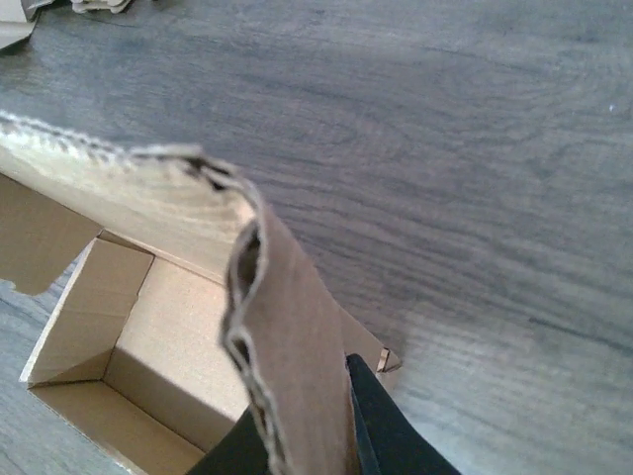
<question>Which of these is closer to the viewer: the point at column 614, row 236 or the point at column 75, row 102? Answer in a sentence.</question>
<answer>The point at column 614, row 236 is the nearer one.</answer>
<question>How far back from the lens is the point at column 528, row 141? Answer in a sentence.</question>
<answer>I'd estimate 8.1 inches.</answer>
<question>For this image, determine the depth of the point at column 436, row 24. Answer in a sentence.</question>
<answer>The camera is 9.6 inches from the point at column 436, row 24.</answer>
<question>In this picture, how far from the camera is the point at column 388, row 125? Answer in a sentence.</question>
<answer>It's roughly 9.3 inches from the lens.</answer>
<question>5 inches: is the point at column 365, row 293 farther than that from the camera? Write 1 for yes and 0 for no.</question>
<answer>1</answer>
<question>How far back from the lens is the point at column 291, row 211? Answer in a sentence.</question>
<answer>Its depth is about 9.5 inches.</answer>
